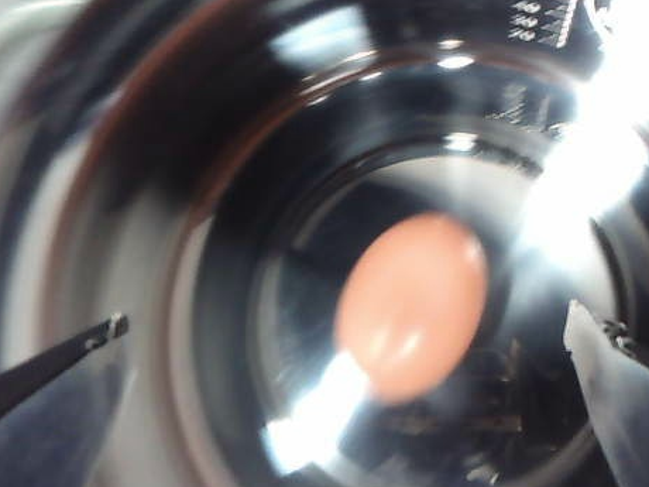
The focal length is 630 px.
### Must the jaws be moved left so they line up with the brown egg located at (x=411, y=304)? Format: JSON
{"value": false}

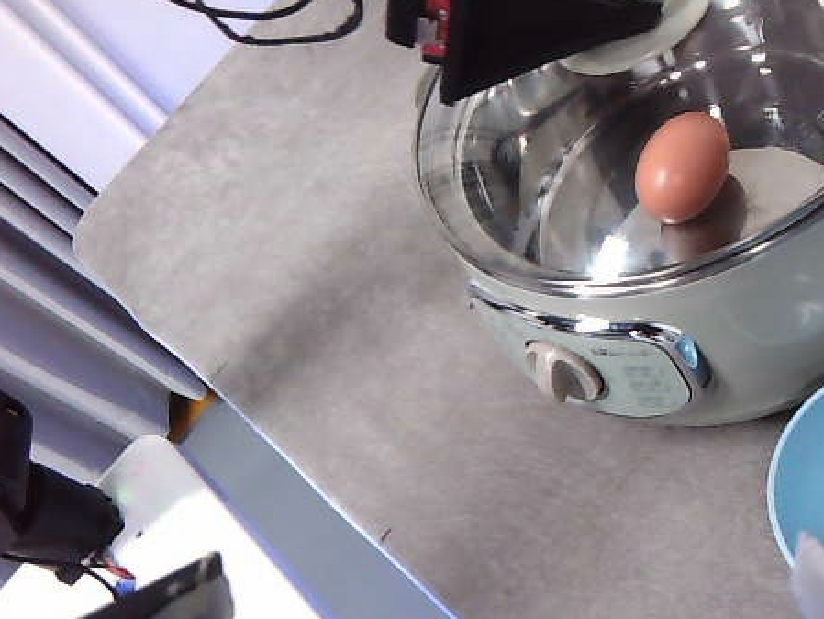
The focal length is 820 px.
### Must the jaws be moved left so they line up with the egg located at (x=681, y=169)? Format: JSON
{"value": false}

